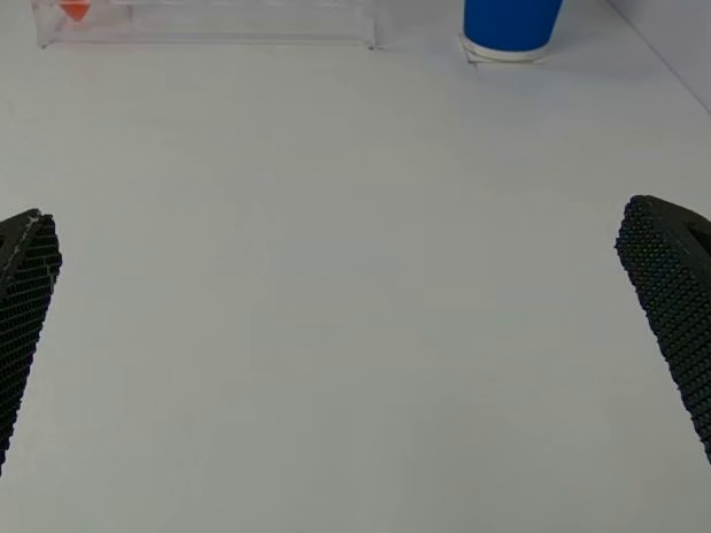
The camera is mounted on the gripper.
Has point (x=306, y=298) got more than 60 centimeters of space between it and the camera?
No

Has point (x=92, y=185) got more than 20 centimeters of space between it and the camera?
Yes

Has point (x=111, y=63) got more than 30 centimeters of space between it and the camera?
Yes

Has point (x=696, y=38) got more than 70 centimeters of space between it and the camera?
No

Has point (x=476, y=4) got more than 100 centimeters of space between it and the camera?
No

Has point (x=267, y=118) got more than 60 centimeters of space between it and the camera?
No

